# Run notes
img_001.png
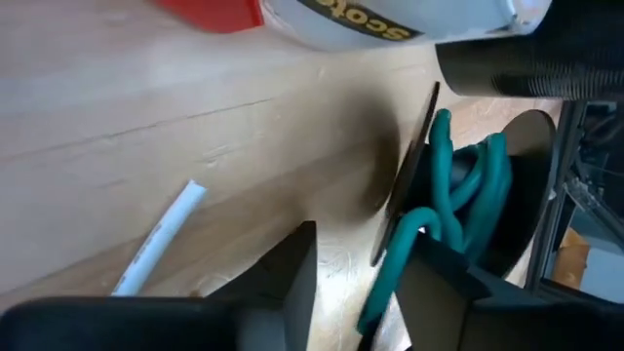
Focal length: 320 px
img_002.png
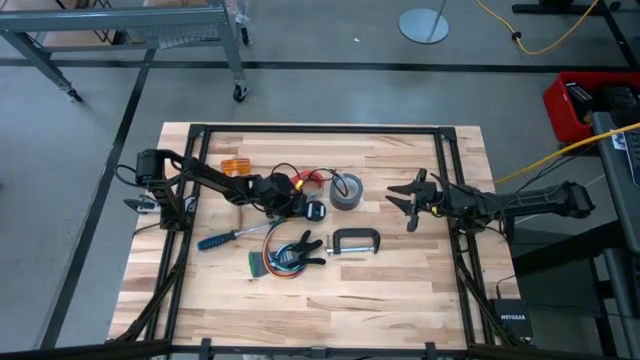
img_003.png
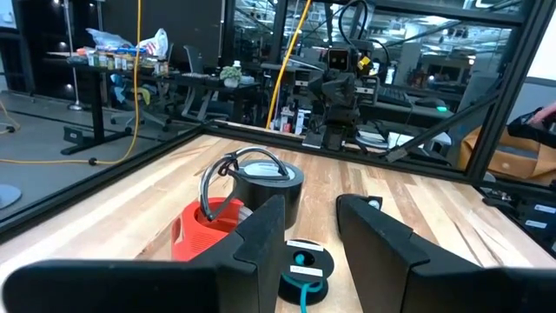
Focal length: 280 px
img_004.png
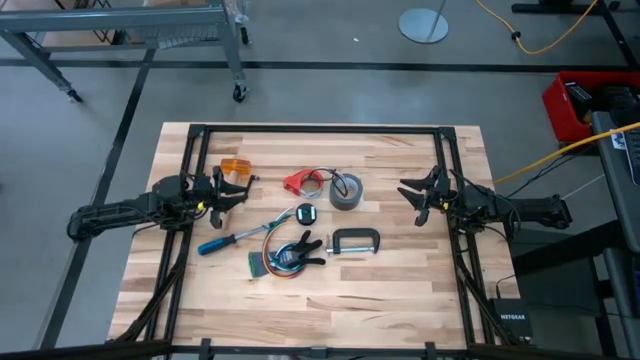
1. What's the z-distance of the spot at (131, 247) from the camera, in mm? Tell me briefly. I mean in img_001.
Roughly 68 mm.
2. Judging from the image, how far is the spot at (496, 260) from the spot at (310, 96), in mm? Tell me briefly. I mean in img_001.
I get 84 mm.
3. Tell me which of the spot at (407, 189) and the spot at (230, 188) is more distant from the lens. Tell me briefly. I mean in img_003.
Farther: the spot at (407, 189)
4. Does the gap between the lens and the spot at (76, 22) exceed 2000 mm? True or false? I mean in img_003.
True
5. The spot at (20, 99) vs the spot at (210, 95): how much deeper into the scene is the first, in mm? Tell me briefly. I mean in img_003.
972 mm, approximately.
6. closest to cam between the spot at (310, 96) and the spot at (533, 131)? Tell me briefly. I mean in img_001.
The spot at (310, 96) sits closer.
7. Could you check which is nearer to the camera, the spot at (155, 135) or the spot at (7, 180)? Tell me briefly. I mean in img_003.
The spot at (7, 180) is nearer the lens.
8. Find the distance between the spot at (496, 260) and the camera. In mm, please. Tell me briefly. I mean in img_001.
Roughly 108 mm from the viewpoint.
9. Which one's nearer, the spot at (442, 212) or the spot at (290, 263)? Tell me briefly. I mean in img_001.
It looks like the spot at (290, 263) is nearer.
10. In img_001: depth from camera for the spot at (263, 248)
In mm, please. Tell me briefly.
About 96 mm from the camera.
